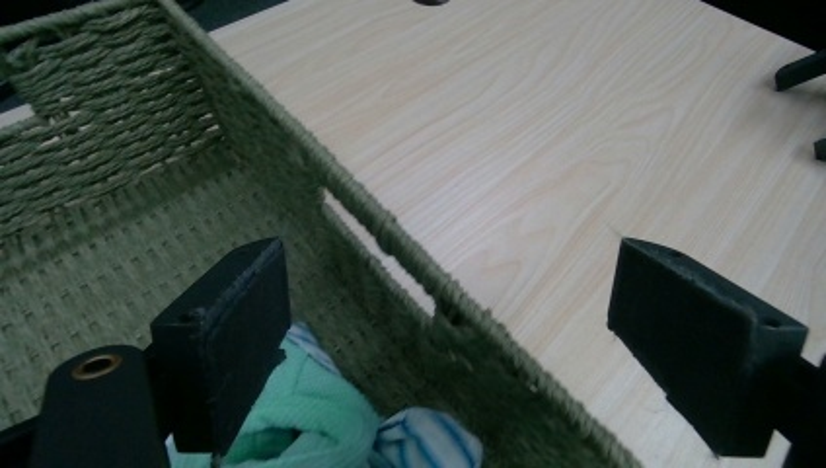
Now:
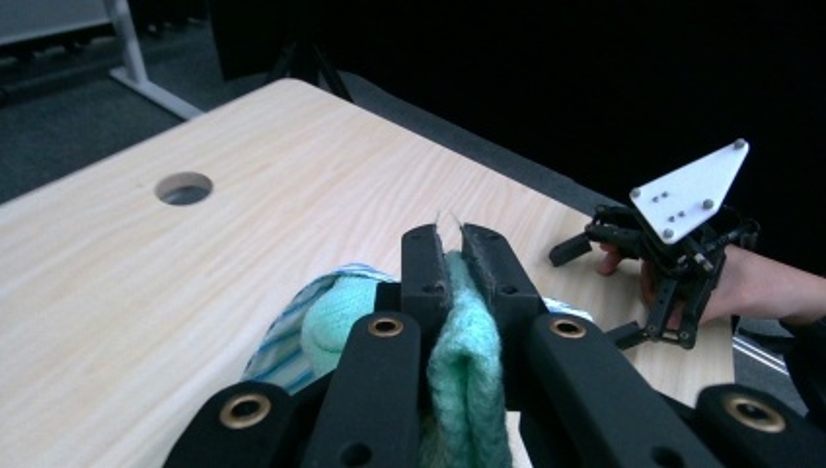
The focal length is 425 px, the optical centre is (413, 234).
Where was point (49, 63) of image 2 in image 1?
out of view
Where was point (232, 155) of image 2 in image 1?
out of view
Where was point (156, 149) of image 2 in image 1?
out of view
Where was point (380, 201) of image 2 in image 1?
[596, 21]
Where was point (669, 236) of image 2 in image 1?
out of view
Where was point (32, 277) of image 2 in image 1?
[334, 39]
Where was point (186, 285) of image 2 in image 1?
[439, 58]
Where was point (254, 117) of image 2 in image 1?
out of view
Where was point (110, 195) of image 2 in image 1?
out of view
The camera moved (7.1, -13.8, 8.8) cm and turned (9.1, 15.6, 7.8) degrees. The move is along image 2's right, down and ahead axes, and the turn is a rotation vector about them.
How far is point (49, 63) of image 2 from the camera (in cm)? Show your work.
In image 1: out of view, so can't triangulate
Depth ≈ 163.3 cm
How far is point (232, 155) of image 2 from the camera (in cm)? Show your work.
In image 1: out of view, so can't triangulate
Depth ≈ 44.6 cm
